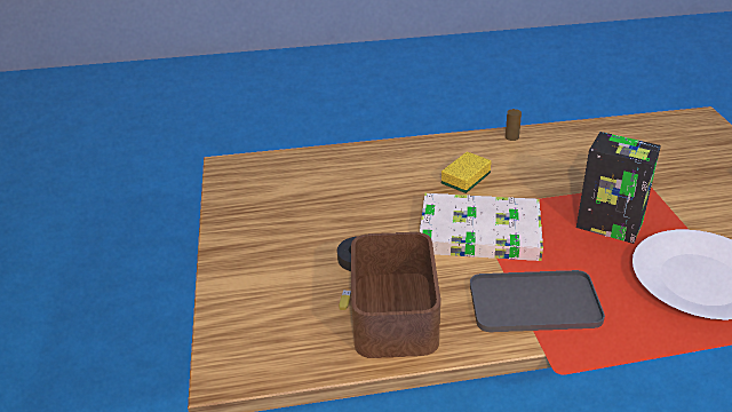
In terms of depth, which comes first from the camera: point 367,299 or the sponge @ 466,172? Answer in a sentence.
Point 367,299 is the nearer one.

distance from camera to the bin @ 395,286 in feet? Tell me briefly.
Looks like 3.7 ft.

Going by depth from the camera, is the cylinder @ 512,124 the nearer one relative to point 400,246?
no

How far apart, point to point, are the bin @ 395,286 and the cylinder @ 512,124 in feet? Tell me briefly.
Somewhere around 1.7 ft.

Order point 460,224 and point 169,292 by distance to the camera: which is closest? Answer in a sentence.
The closer one is point 460,224.

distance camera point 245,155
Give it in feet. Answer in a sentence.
Point 245,155 sits about 4.8 ft away.

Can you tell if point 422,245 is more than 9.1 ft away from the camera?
no

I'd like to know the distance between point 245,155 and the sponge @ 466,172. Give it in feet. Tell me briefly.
Straight line: 1.5 ft.

